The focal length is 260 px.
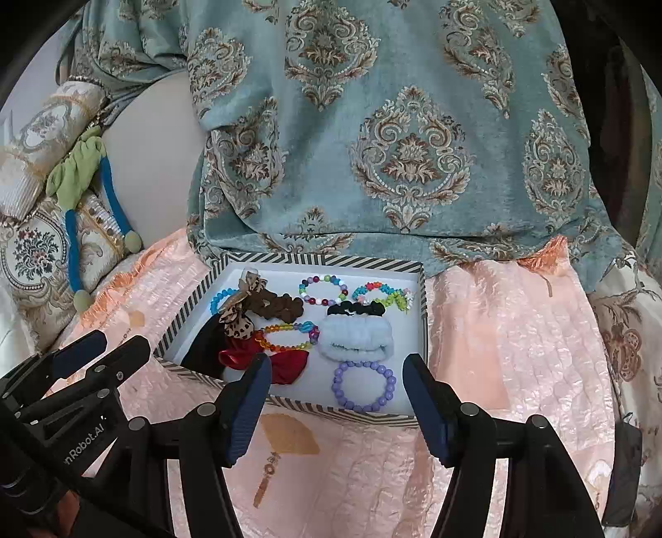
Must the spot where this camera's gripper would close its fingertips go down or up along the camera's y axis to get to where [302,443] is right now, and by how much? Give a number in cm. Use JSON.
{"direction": "down", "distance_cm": 10.9}

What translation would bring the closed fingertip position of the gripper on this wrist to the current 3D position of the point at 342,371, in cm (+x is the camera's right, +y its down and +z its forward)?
(0.9, 4.8, 14.2)

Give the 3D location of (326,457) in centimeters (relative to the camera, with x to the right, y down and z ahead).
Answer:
(-0.7, 15.3, 20.5)

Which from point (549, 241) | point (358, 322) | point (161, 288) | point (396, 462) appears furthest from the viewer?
point (161, 288)

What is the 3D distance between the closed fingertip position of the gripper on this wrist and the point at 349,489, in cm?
14.5

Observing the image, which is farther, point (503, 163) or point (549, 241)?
point (549, 241)

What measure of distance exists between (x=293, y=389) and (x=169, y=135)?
0.649m

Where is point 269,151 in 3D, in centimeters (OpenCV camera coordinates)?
(-12.6, -28.1, 43.5)

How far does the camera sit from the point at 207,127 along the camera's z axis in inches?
14.54

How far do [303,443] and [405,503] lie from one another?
0.114 meters

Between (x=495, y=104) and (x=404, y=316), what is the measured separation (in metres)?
0.368

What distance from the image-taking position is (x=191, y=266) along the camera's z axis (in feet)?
1.557

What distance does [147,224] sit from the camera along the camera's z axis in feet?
2.068

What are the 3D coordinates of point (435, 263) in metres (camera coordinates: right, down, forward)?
(0.159, -0.047, 0.375)

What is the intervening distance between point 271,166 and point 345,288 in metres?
0.278

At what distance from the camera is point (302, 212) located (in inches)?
18.15

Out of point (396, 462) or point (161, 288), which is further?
point (161, 288)

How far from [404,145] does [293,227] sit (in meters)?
0.255

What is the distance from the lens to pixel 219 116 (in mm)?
360

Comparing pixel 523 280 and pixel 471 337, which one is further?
pixel 523 280

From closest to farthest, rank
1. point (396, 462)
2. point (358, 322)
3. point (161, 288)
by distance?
1. point (396, 462)
2. point (358, 322)
3. point (161, 288)

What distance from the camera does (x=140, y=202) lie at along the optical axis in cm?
58.1

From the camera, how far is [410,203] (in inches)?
15.96

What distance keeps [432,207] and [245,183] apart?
1.173 ft

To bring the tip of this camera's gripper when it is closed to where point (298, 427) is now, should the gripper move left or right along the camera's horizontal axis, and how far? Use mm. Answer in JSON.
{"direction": "left", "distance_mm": 36}

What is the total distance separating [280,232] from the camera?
47.8 centimetres

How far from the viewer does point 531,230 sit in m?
0.366
